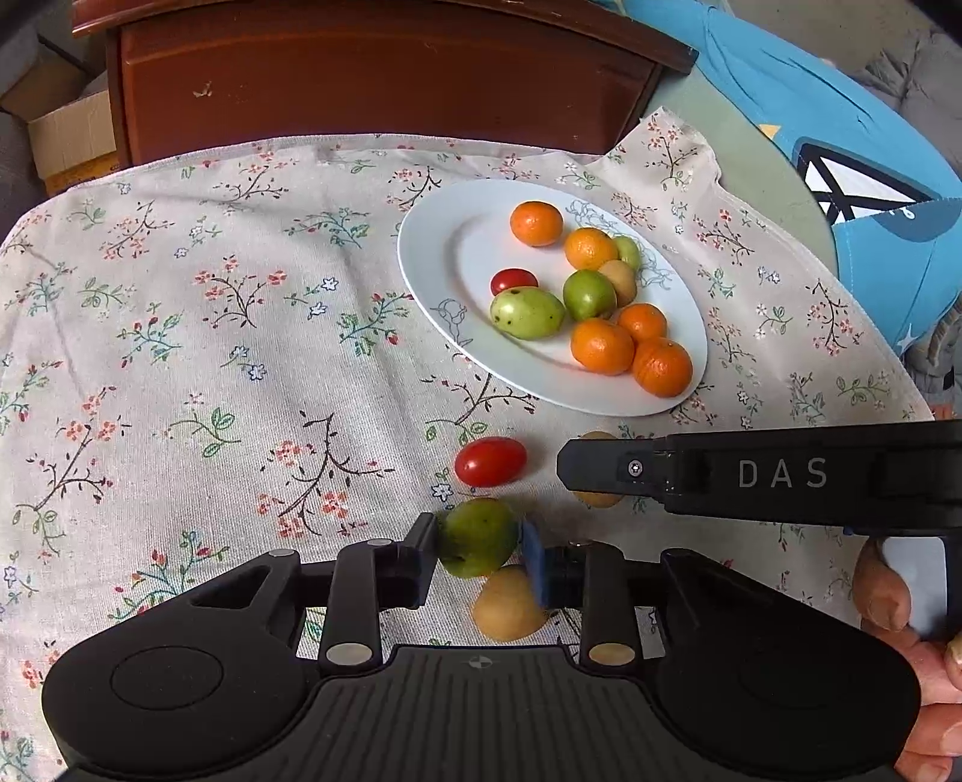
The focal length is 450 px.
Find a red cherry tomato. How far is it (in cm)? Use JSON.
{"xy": [490, 461], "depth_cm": 17.7}
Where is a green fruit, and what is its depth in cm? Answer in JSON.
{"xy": [477, 535], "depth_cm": 14.4}
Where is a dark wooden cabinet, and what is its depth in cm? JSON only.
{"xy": [373, 79], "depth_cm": 24.9}
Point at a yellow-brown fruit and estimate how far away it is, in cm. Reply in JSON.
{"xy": [508, 605], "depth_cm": 14.0}
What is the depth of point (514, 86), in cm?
29.1
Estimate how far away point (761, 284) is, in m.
0.301
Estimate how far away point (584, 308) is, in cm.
23.5
